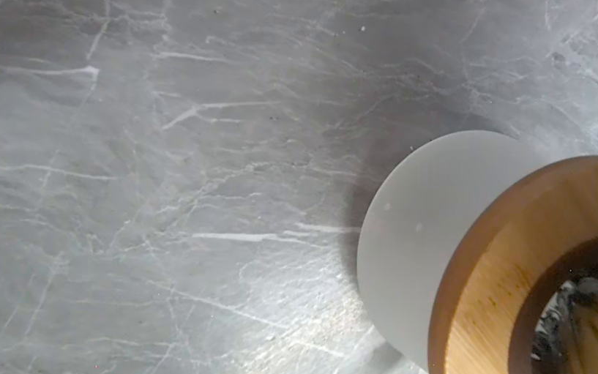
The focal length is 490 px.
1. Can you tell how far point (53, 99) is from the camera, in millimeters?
around 193 millimeters
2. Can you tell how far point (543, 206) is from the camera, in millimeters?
around 121 millimeters
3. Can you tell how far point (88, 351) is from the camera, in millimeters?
around 214 millimeters
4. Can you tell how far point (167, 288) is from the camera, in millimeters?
around 213 millimeters
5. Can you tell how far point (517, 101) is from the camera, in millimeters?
around 217 millimeters
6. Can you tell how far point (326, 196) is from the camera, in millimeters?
around 214 millimeters
